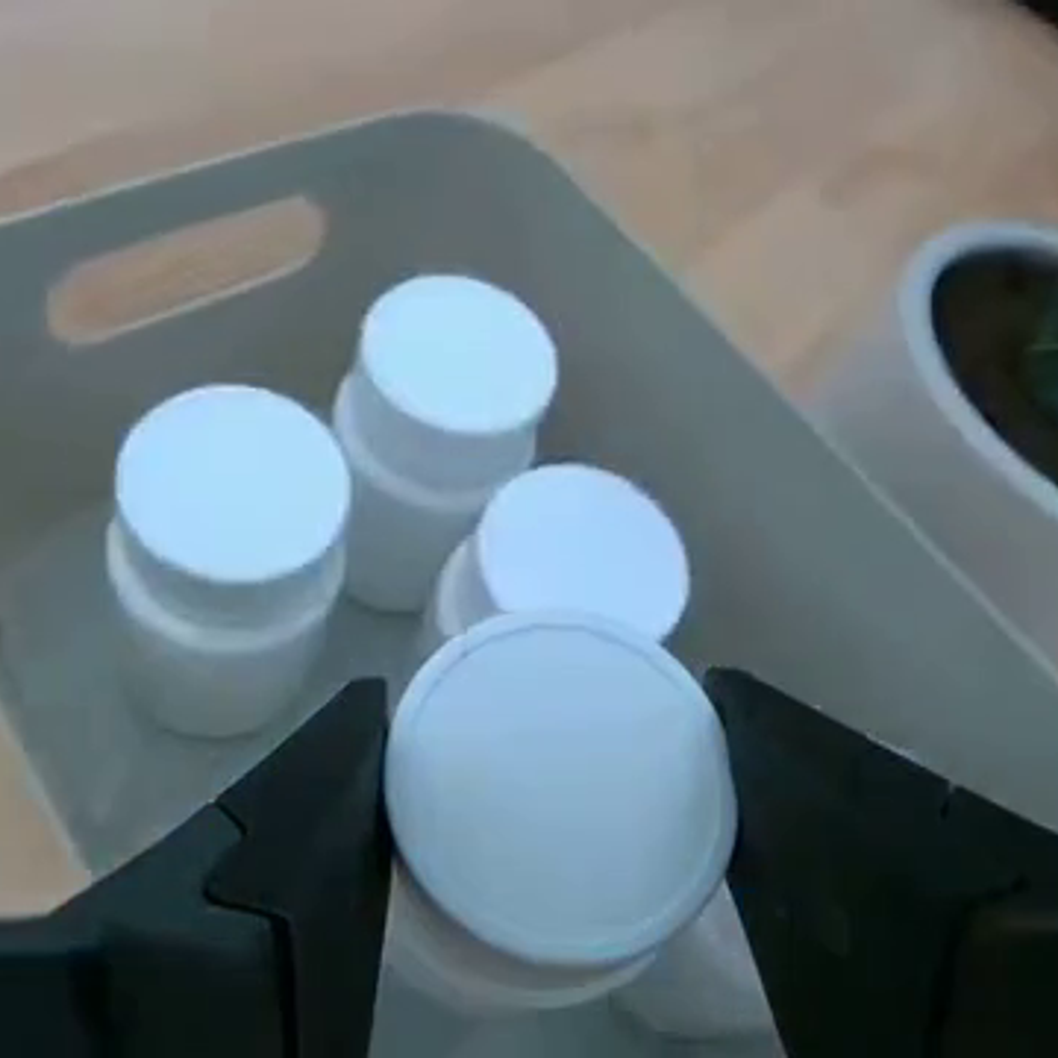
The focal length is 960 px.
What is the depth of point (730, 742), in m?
0.093
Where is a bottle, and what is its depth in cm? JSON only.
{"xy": [224, 556], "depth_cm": 14.0}
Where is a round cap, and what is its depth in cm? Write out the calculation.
Location: (556, 774)
Endpoints: (559, 615), (559, 962)
Size in pixels = 962 - 615 = 347 px
Actual size ~ 3.5 cm
Depth = focal length * actual size / size in pixels = 960 * 3.5 / 347 = 9.7 cm
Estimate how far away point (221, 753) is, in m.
0.196
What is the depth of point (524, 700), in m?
0.100
